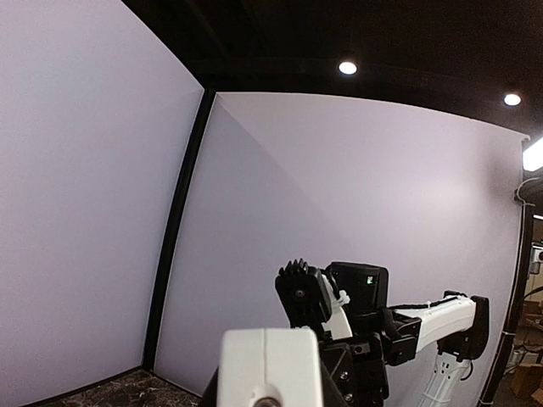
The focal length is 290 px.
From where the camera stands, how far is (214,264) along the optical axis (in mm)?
830

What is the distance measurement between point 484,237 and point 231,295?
0.716m

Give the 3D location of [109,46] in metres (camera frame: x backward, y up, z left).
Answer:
(-0.524, 0.356, 0.347)

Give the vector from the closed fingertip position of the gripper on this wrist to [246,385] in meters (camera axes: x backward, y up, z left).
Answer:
(0.035, 0.013, 0.007)

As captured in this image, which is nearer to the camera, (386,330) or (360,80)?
(386,330)

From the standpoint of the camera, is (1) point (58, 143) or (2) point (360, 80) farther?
(2) point (360, 80)

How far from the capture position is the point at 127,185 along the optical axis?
686mm

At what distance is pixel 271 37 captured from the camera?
8.252 feet

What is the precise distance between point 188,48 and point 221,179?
2.704m

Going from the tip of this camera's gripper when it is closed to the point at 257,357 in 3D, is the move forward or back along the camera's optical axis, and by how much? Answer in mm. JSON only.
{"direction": "back", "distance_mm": 29}

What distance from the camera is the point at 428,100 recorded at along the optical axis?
230.6 centimetres

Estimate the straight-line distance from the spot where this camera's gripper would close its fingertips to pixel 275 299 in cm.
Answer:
69.3

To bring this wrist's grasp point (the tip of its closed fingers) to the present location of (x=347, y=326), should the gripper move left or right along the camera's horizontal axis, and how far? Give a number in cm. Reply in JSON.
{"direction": "right", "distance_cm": 7.2}

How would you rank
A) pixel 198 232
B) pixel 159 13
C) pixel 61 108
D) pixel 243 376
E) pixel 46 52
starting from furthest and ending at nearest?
pixel 159 13 → pixel 198 232 → pixel 61 108 → pixel 46 52 → pixel 243 376

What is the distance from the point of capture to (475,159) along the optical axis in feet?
2.111

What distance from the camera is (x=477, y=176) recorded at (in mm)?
635

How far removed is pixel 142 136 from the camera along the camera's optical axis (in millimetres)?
705

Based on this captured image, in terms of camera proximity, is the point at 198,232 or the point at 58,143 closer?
the point at 58,143

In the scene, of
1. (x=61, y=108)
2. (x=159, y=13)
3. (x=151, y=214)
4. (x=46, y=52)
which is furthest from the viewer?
(x=159, y=13)

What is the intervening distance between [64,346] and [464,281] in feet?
3.259

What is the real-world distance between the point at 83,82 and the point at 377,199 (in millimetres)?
748

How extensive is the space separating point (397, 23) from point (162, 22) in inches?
85.62

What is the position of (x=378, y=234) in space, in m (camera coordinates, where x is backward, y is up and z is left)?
(-0.702, -0.076, -0.291)

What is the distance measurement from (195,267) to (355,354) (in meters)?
0.694

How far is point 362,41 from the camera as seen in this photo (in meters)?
2.203

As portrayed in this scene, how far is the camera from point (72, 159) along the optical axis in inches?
20.16

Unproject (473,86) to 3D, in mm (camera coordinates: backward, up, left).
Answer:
(-1999, 1056, -1871)
